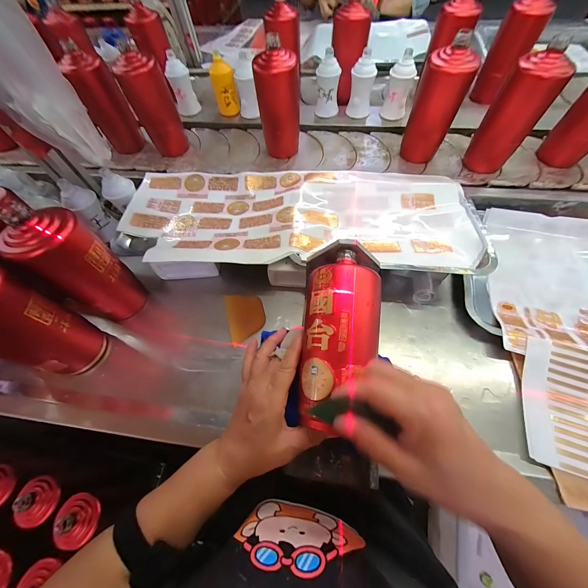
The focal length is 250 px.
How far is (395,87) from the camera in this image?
21.74 inches

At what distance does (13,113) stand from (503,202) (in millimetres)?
808

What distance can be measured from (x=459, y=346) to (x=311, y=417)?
261 millimetres

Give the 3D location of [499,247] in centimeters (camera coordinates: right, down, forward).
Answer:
(36.2, -8.2, 43.8)

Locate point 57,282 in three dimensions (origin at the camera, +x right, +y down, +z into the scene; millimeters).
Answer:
(-283, -13, 297)

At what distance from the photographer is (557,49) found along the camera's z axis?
0.374 m

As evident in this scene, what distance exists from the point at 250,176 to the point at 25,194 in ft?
1.197

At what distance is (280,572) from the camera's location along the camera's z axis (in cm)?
18.5

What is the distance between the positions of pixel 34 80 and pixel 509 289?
72.7 centimetres

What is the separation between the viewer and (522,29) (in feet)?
1.743

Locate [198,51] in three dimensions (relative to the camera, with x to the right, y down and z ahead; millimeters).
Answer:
(-303, -769, 787)

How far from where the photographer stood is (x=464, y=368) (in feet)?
1.135

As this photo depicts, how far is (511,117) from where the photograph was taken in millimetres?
438

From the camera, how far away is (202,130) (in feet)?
2.041

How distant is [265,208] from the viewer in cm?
45.3

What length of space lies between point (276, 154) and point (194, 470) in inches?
23.60

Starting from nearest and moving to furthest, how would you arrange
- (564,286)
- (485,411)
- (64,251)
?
1. (64,251)
2. (485,411)
3. (564,286)

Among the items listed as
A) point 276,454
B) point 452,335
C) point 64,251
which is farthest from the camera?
point 452,335

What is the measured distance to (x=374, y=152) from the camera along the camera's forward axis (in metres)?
0.567

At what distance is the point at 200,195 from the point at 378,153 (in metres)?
0.405

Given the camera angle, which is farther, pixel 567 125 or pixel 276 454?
pixel 567 125

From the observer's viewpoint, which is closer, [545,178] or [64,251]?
[64,251]

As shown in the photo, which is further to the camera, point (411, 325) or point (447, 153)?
point (447, 153)
